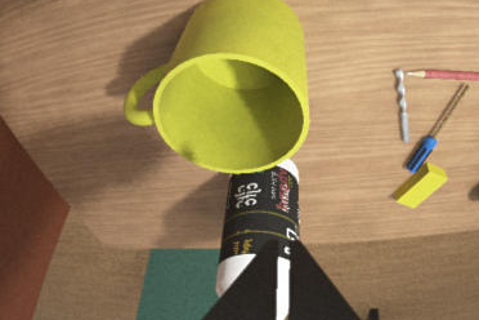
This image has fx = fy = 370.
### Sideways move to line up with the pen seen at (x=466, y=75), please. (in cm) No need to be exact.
14cm right.

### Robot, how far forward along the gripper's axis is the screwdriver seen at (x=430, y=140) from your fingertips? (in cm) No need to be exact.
Around 16cm forward.

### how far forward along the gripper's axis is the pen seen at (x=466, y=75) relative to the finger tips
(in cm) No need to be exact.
It's 16cm.

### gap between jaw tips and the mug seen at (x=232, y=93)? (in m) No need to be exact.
I'd put it at 0.17m.

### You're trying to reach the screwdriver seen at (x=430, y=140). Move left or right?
Going by the photo, right.

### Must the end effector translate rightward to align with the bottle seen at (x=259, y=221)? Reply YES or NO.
NO

